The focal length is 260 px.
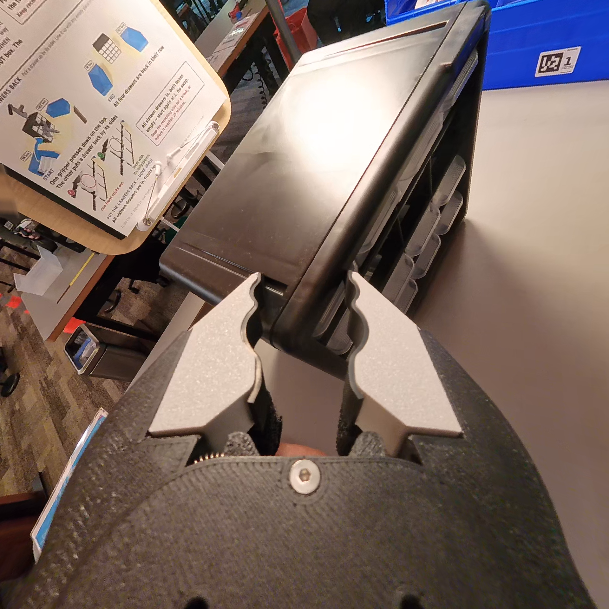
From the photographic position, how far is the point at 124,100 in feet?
1.134

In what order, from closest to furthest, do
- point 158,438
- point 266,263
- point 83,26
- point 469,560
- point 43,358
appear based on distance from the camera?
point 469,560 → point 158,438 → point 266,263 → point 83,26 → point 43,358

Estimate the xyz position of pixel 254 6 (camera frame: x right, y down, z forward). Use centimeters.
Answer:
(-31.4, -187.5, 160.7)

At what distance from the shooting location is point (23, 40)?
0.285 m

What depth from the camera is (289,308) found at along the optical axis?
136 millimetres

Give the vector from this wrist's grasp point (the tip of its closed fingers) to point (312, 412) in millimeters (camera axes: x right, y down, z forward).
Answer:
(10, 153, 173)

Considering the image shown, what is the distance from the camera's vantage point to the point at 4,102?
28.5 centimetres

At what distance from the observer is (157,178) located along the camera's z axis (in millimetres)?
392

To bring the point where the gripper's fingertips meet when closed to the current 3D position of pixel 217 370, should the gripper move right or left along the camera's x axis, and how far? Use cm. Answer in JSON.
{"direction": "left", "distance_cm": 2.7}

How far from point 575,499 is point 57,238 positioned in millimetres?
1985

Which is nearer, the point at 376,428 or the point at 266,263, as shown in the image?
the point at 376,428

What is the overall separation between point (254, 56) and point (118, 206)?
195.2cm

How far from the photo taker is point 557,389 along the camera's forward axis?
235 millimetres

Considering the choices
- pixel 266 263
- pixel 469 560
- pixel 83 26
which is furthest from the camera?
pixel 83 26

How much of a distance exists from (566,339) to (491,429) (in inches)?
10.85

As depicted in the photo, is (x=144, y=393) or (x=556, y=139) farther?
(x=556, y=139)

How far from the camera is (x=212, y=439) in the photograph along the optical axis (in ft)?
0.211

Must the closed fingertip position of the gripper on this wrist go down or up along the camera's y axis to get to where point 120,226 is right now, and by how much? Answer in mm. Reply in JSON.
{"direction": "up", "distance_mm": 99}

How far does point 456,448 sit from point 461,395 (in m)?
0.016

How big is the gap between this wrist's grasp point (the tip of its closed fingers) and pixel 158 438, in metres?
0.109

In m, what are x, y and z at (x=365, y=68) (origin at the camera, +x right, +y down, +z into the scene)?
(0.045, -0.175, 0.190)

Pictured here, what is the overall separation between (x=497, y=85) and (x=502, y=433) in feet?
1.821

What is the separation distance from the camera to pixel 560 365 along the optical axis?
24.0 centimetres

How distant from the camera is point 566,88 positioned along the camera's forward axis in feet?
1.140

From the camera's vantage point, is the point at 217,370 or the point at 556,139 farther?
the point at 556,139

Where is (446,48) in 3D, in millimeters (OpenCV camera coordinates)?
(89, -161, 161)

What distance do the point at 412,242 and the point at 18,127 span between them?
459 mm
